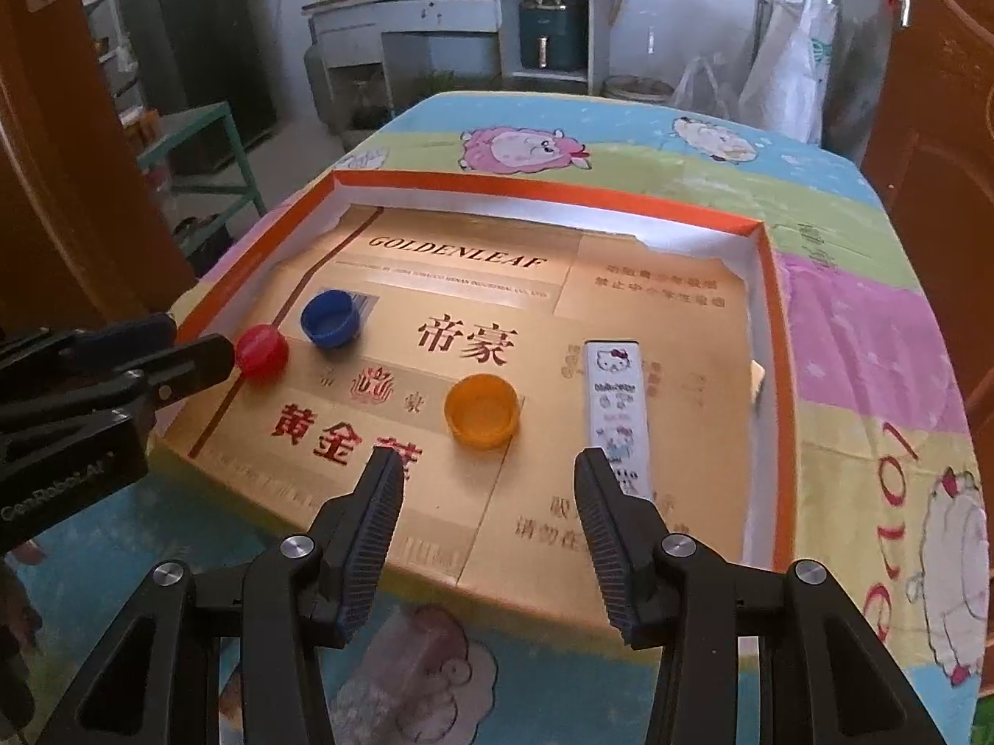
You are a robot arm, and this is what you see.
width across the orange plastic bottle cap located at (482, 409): 3.1 centimeters
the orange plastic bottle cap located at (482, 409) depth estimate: 18.9 centimeters
